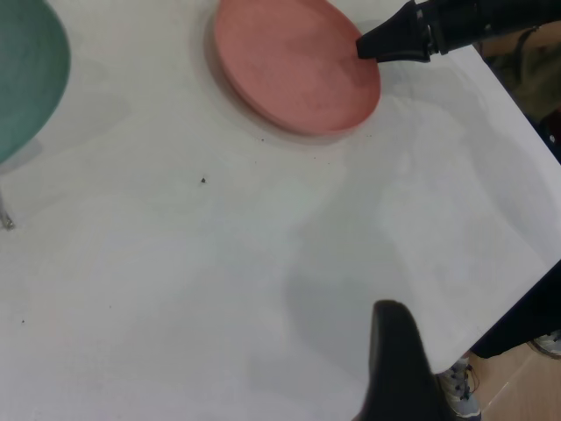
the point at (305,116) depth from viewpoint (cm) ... 54.8
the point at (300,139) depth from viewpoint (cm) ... 53.7
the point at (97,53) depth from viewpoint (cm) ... 47.5
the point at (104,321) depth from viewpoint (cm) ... 38.1
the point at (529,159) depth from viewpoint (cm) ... 70.9
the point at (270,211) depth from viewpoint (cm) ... 48.3
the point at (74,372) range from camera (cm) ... 35.9
